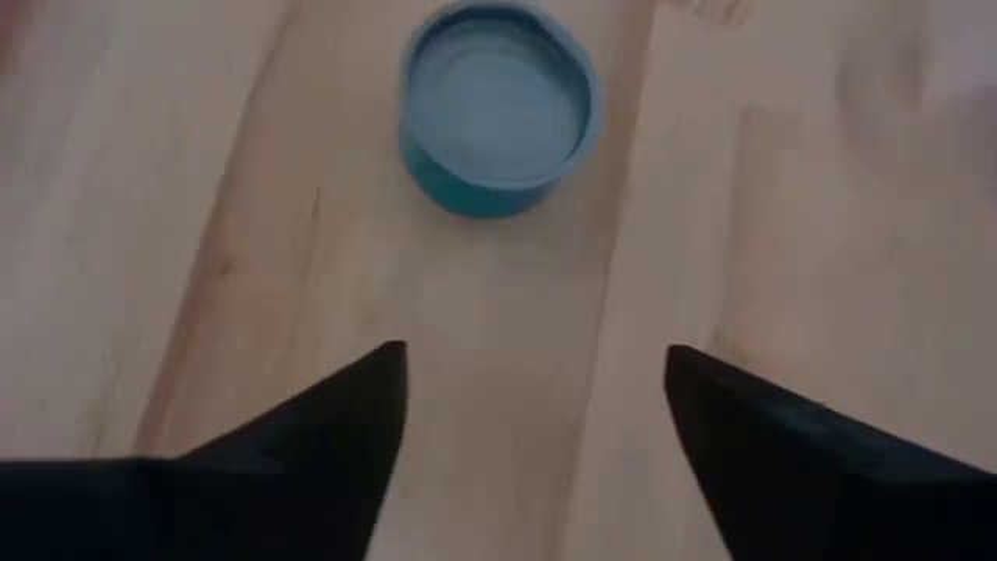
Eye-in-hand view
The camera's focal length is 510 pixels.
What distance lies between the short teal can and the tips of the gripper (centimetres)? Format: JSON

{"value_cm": 10.8}

